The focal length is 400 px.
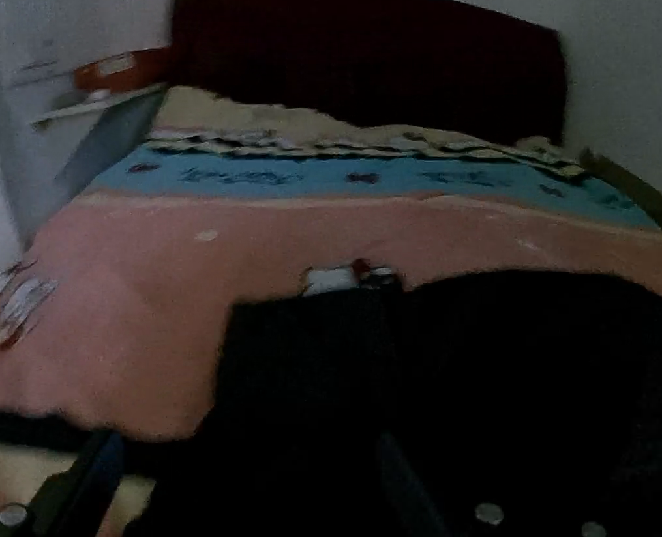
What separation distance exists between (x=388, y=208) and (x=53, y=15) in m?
1.127

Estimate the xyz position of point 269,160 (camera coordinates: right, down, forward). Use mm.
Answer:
(-141, -262, 936)

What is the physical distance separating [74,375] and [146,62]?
3.850 feet

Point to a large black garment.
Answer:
[484,382]

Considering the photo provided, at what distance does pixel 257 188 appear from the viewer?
2.552ft

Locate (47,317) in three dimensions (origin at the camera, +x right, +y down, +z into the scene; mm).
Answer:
(-305, 45, 355)

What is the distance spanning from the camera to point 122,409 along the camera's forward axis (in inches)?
10.35

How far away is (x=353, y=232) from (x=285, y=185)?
0.250 metres

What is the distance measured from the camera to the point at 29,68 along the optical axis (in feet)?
2.550

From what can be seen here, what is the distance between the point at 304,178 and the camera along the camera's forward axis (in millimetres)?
844

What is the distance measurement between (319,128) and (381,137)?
0.618 ft

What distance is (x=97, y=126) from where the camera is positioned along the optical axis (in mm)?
1010

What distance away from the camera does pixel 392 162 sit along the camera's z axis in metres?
0.980

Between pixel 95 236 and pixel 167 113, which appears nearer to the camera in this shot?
pixel 95 236

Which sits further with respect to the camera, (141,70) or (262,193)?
(141,70)

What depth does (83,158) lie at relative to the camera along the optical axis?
1033mm

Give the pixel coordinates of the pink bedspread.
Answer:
(152,285)

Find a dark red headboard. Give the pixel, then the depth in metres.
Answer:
(361,50), 1.219 metres

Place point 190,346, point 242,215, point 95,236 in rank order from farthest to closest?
point 242,215 > point 95,236 > point 190,346

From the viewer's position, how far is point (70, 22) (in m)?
0.914
